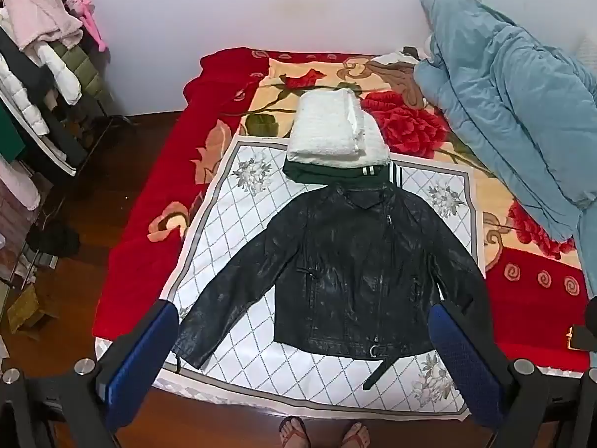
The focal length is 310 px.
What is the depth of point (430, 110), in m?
1.162
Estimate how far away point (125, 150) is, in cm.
165.4
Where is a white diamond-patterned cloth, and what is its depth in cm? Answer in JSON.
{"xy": [245, 343], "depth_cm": 68.9}
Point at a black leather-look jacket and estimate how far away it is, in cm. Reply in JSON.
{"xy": [349, 267], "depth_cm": 79.1}
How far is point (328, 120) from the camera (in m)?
0.893
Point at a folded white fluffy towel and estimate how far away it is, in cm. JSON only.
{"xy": [334, 129], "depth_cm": 87.6}
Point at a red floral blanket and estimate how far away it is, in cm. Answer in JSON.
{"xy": [135, 273], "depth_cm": 78.8}
